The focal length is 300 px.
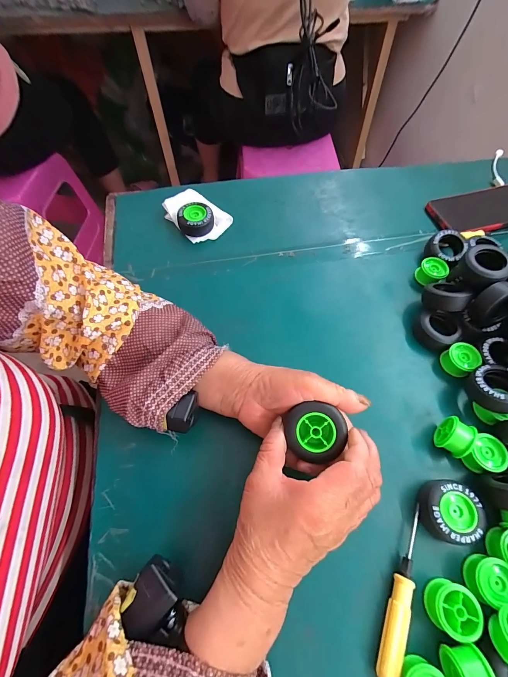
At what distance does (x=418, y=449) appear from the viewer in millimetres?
305

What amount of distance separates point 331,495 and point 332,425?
5.3 centimetres

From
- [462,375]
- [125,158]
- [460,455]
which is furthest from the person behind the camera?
[125,158]

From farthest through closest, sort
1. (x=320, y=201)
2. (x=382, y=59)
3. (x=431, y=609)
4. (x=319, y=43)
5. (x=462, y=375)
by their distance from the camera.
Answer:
(x=382, y=59), (x=319, y=43), (x=320, y=201), (x=462, y=375), (x=431, y=609)

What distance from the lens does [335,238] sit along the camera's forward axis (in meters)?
0.434

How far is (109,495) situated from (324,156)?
1.048 m

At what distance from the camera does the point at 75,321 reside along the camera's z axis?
0.870 ft

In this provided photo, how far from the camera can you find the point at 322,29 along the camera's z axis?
0.585 meters

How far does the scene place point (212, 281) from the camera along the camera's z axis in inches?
15.41

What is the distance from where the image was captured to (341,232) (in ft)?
1.448

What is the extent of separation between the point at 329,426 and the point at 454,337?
0.204 meters

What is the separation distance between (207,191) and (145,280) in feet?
0.585

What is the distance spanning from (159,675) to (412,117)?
51.03 inches

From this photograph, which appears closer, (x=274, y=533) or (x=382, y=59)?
(x=274, y=533)

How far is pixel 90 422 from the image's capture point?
34.9cm

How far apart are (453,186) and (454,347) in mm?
314

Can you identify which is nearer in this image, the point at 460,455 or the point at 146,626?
the point at 146,626

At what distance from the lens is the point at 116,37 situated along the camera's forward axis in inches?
43.14

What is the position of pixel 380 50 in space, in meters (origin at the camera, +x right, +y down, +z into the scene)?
(0.409, -0.936, 0.979)

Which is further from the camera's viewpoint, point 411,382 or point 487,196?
point 487,196

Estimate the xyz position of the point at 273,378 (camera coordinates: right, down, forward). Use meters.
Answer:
(0.017, 0.034, 0.256)

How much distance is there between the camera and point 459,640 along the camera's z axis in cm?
22.3

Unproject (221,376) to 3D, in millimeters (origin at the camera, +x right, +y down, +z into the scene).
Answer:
(-29, 34, 271)
